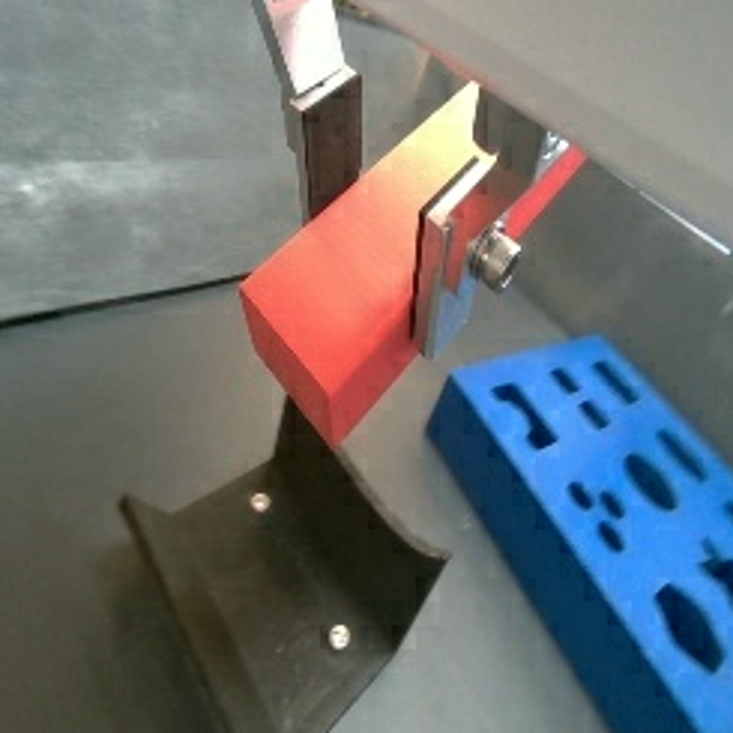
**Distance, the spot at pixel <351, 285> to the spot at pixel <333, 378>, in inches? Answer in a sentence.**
The straight-line distance between the spot at pixel <351, 285> and the spot at pixel <333, 378> is 1.0 inches.

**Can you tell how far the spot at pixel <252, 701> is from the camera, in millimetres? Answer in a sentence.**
From the viewpoint of this photo, the spot at pixel <252, 701> is 214 millimetres away.

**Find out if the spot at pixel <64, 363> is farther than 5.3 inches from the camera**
yes

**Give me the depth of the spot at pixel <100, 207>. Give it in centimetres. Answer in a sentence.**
The spot at pixel <100, 207> lies at roughly 34.6 centimetres from the camera.

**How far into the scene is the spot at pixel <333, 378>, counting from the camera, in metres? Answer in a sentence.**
The distance from the camera to the spot at pixel <333, 378> is 0.126 metres.

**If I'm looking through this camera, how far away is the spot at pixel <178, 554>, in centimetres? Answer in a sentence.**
The spot at pixel <178, 554> has a depth from the camera of 23.9 centimetres.

